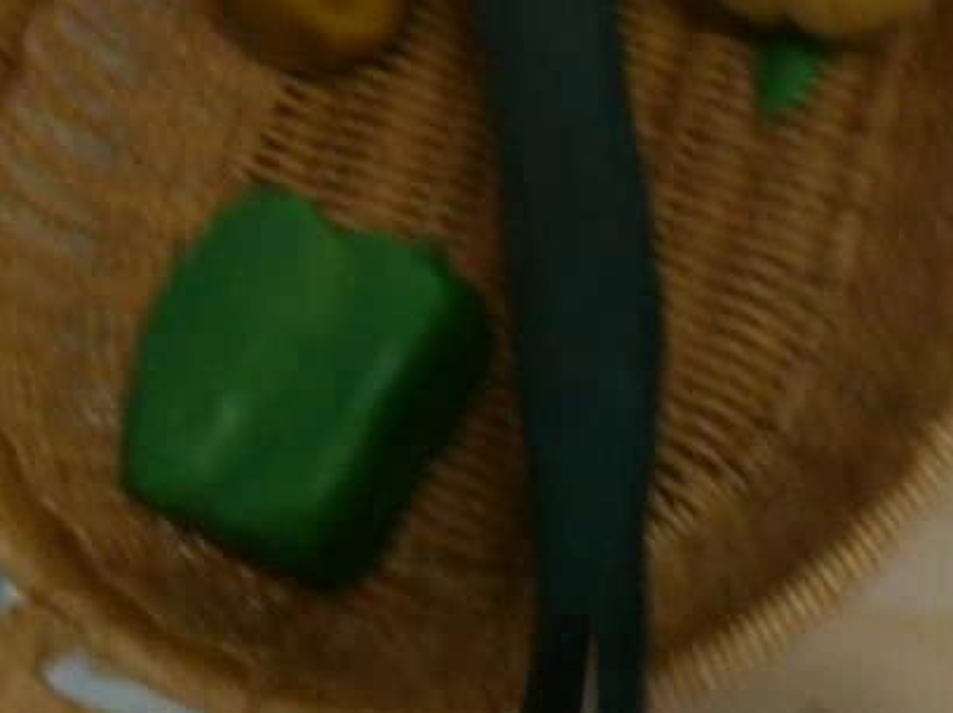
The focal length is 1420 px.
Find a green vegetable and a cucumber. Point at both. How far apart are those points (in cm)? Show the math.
Green vegetable: at (311, 364), depth: about 31.3 cm
Cucumber: at (583, 266), depth: about 30.3 cm
Offset across the image: about 6.4 cm
Depth offset = 31.3 - 30.3 = 1.0 cm
Straight-line distance = sqrt(offset across the image^2 + depth offset^2) = sqrt(6.4^2 + 1.0^2) = 6.5 cm
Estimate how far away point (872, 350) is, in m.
0.350
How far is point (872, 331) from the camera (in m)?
0.353
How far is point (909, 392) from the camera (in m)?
0.332
